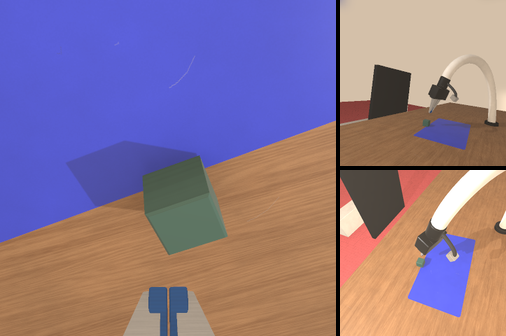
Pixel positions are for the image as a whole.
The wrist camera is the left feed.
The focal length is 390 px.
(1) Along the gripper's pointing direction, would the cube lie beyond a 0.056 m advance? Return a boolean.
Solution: False
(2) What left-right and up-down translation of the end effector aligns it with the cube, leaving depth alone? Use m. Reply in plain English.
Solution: To face the cube head-on, the hand should translate 0.01 m right and 0.02 m up.
